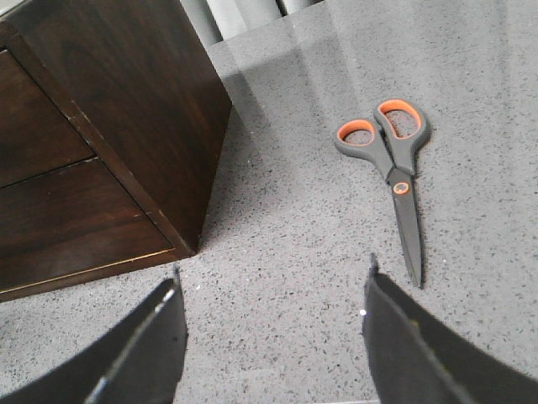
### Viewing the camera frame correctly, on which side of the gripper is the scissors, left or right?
right

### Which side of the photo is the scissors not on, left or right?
left

